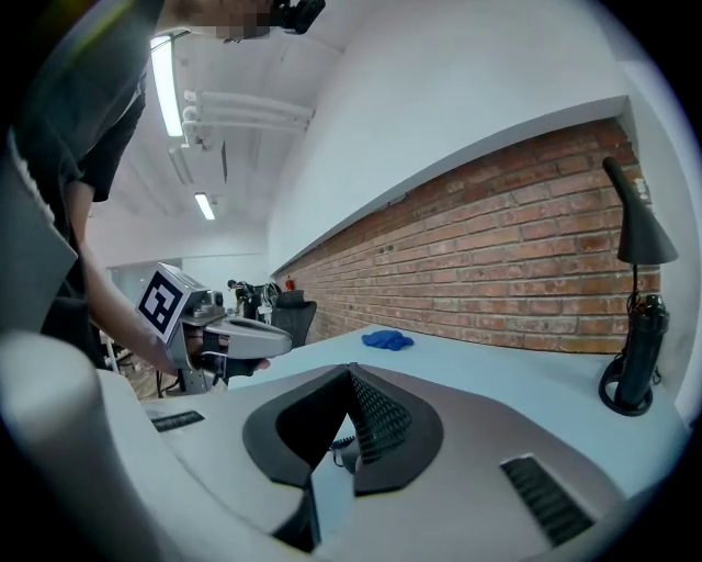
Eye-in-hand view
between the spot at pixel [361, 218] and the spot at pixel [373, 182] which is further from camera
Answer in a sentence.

In this photo, of the spot at pixel [361, 218] and the spot at pixel [373, 182], the more distant one is the spot at pixel [361, 218].

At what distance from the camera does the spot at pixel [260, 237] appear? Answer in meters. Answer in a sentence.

The spot at pixel [260, 237] has a depth from the camera of 3.783 metres.

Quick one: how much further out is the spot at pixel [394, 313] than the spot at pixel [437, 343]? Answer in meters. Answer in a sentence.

Taking the spot at pixel [437, 343] as the reference, the spot at pixel [394, 313] is farther away by 0.269 metres.

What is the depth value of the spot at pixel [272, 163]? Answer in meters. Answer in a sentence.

In this image, the depth of the spot at pixel [272, 163] is roughly 2.123 metres.

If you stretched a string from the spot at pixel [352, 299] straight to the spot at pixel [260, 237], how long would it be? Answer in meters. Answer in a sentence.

As the crow flies, the spot at pixel [352, 299] to the spot at pixel [260, 237] is 3.637 metres.

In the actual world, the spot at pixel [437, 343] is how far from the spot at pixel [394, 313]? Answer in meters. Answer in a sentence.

The spot at pixel [437, 343] and the spot at pixel [394, 313] are 0.302 metres apart.

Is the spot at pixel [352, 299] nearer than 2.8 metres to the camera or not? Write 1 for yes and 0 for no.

1

